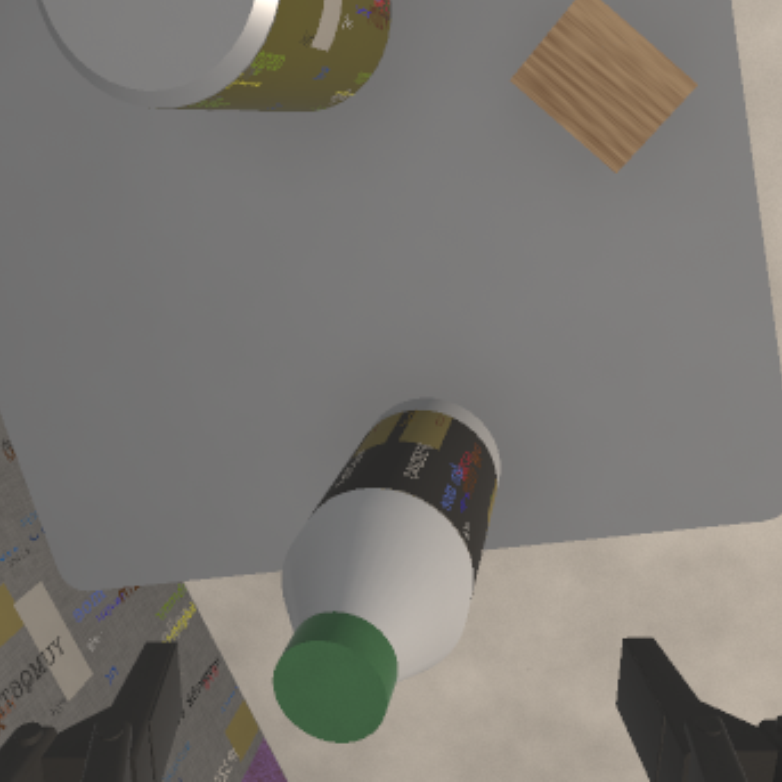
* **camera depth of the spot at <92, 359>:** 37.0 centimetres
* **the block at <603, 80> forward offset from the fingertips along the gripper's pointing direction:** 12.5 centimetres
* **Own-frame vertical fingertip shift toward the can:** up
